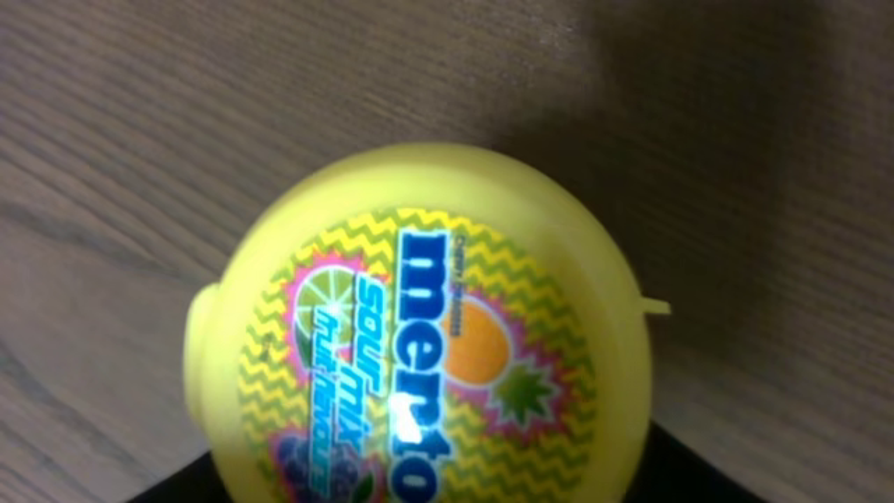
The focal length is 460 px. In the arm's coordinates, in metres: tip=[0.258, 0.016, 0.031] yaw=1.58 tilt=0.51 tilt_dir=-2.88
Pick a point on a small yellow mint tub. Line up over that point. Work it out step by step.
Small yellow mint tub: pixel (416, 363)
Going straight down, the gripper lands at: (445, 412)
Gap right in the image: about 0.001 m
Gap up in the image: about 0.018 m
Image right, in the arm's axes = (cos(yaw), sin(yaw)) = (cos(1.58), sin(1.58)) = (-0.009, 1.000)
Image up, in the arm's axes = (-sin(yaw), cos(yaw)) = (-1.000, -0.009)
Move = gap right * image right + gap up * image up = 0.001 * (-0.009, 1.000) + 0.018 * (-1.000, -0.009) = (-0.018, 0.001) m
Goal = tip + move = (0.258, 0.016) + (-0.018, 0.001) = (0.240, 0.017) m
Distance to move = sqrt((-0.018)^2 + 0.001^2) = 0.018 m
Lined up before moving (within 0.02 m)? 0.018 < 0.02, so yes
